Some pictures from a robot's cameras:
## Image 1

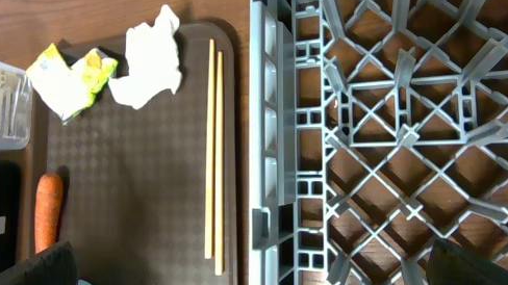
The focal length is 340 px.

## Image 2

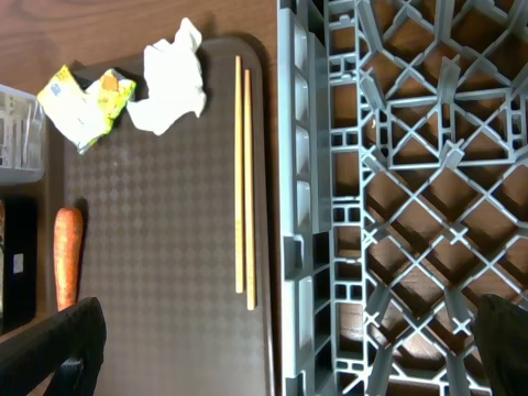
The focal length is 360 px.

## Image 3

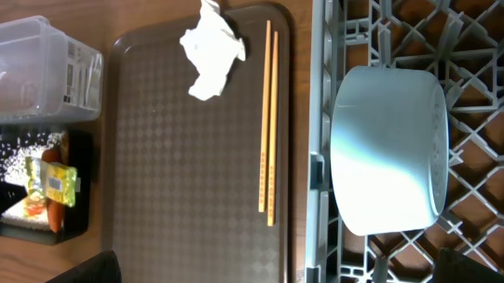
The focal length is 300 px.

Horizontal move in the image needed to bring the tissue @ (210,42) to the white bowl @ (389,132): right.
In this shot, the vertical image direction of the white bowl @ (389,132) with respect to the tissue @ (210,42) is down.
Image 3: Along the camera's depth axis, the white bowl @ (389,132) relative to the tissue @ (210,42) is closer.
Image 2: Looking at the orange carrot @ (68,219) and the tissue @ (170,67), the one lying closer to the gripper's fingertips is the tissue.
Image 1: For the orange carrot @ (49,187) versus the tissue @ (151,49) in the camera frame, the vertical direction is down.
